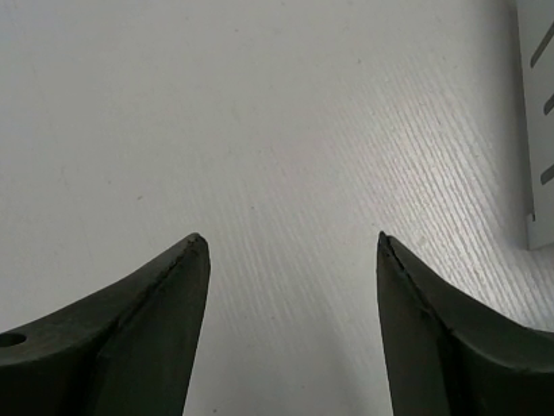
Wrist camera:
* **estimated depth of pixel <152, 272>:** 4.6 inches.
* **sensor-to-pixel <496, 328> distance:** 3.2 inches.
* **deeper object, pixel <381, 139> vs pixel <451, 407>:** Pixel <381, 139>.
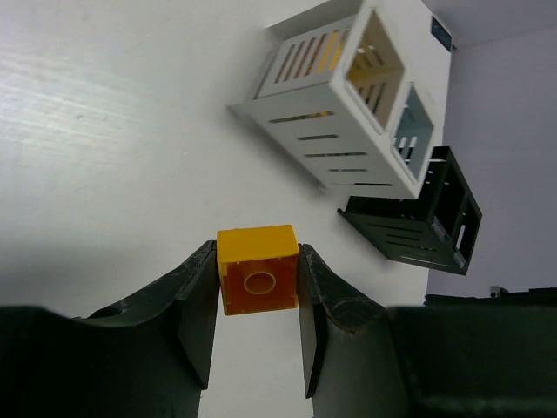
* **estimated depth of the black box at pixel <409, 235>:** 18.2 inches.
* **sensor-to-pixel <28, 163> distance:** 9.4 inches.
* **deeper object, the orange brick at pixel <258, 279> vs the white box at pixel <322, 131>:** The white box.
